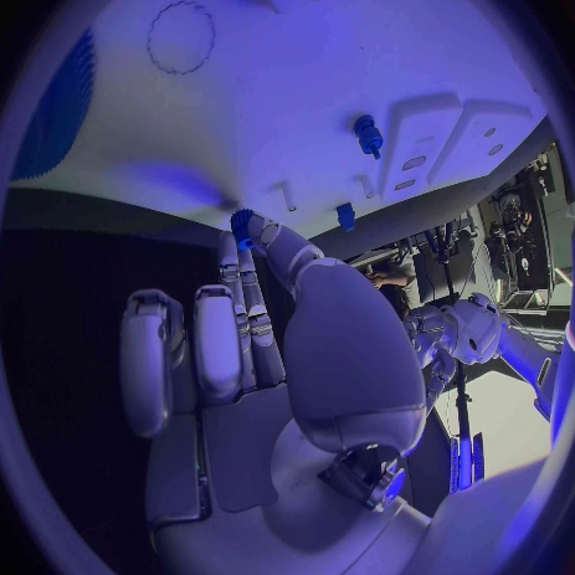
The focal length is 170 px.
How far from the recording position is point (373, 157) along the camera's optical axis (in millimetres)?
109

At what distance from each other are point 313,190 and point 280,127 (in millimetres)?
72

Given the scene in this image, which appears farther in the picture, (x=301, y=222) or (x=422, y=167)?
(x=301, y=222)

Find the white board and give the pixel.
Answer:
[306, 92]

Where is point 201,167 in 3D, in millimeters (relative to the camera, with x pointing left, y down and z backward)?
(51, -58, -82)

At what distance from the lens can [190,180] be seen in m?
0.088

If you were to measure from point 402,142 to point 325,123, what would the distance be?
62 mm

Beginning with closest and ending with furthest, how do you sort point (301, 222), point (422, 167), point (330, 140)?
point (330, 140), point (422, 167), point (301, 222)

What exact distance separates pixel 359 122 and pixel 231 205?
107 millimetres

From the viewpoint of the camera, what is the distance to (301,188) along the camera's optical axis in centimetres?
13.4

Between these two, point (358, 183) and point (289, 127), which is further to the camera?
point (358, 183)

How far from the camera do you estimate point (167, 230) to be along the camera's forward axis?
0.418 feet

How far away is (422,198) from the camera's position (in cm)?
20.2

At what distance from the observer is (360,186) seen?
150 mm

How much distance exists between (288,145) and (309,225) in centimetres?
13.0

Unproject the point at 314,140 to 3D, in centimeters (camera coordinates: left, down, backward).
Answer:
(-1.7, -7.3, -8.9)

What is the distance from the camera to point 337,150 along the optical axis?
0.328ft

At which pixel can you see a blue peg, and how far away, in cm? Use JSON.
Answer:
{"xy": [365, 134], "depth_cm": 7.7}

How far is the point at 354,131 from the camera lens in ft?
0.274
